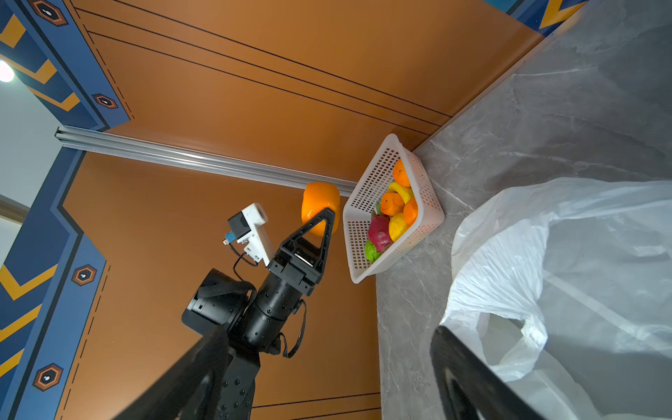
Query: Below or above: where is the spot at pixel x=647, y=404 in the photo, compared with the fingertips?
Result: below
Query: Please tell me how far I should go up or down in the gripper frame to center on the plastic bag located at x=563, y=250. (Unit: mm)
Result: 115 mm down
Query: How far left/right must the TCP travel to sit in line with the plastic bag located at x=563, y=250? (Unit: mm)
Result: 333 mm to the right
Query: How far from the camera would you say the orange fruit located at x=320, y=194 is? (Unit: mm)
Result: 344 mm
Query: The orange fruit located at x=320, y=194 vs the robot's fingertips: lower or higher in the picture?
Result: higher
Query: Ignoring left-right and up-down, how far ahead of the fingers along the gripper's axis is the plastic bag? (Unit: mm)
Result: 202 mm
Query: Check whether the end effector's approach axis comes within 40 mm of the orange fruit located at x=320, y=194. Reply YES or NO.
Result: NO
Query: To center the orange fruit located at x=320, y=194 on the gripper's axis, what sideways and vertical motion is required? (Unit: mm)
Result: 7 mm to the left and 56 mm down
